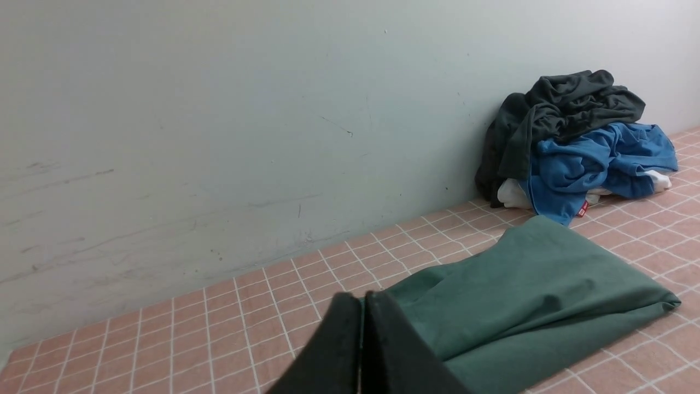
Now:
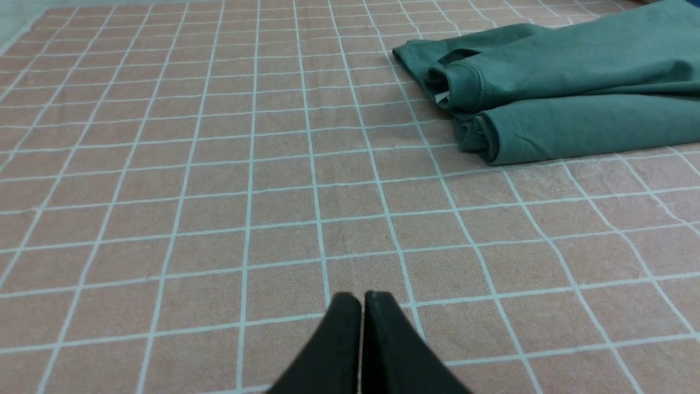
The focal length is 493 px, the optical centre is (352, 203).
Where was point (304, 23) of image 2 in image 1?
[246, 306]
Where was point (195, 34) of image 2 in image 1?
[152, 347]
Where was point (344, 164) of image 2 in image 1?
out of view
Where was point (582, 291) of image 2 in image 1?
out of view
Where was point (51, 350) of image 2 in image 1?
out of view
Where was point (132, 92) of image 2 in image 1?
out of view
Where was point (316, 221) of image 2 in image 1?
out of view
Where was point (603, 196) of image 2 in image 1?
out of view
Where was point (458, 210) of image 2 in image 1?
out of view
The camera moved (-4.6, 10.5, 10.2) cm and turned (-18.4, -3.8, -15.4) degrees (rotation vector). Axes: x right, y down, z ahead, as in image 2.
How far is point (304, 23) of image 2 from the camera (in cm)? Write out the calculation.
In image 1: (246, 306)
Lens distortion: small
Corrected for the turn = (246, 306) rotated by (18.4, 3.8, 15.4) degrees = (278, 121)
Disparity in y = 121 - 23 = 98 px
Pixels from centre = 121 - 203 = -82 px
Depth = (focal length * move down - pixels from centre * move ahead) / disparity = (493 * 10.5 - (-82) * 10.2) / 98 = (5176.5 - (-836.4)) / 98 = 6012.9 / 98 = 61.4 cm
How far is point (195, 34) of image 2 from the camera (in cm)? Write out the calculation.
In image 1: (152, 347)
Lens distortion: small
Corrected for the turn = (152, 347) rotated by (18.4, 3.8, 15.4) degrees = (184, 134)
Disparity in y = 134 - 34 = 100 px
Pixels from centre = 134 - 203 = -69 px
Depth = (focal length * move down - pixels from centre * move ahead) / disparity = (493 * 10.5 - (-69) * 10.2) / 100 = (5176.5 - (-703.8)) / 100 = 5880.3 / 100 = 58.8 cm
